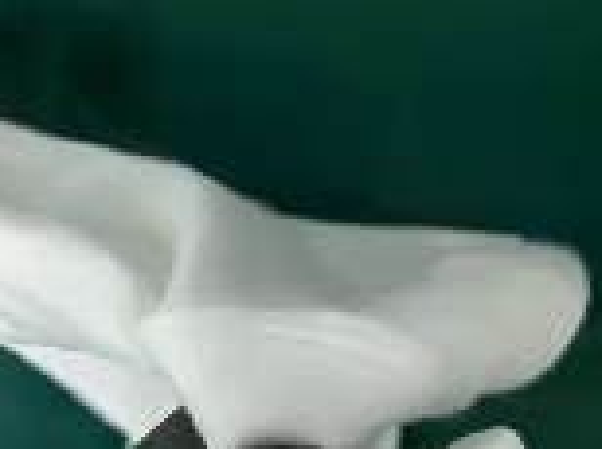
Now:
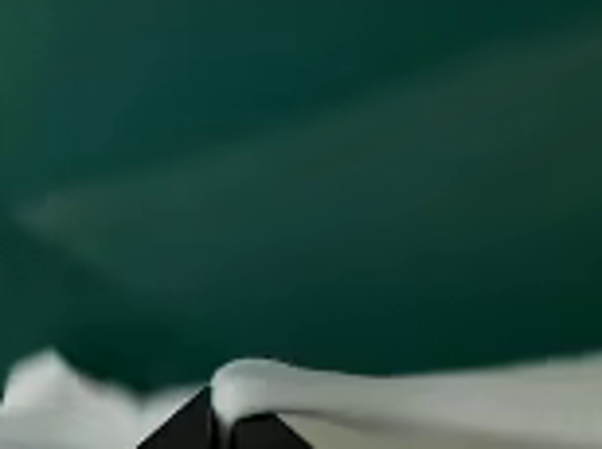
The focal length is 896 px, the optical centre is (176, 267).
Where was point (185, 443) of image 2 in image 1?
on the gripper
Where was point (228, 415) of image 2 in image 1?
on the gripper
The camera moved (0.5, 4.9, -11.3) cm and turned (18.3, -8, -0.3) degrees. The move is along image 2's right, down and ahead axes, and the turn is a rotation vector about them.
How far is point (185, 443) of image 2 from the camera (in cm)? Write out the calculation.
Match in image 1: it moves with the camera, so can't triangulate
Depth by eye ≈ 13.9 cm
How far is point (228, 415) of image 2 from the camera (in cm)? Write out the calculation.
Match in image 1: it moves with the camera, so can't triangulate
Depth by eye ≈ 15.2 cm
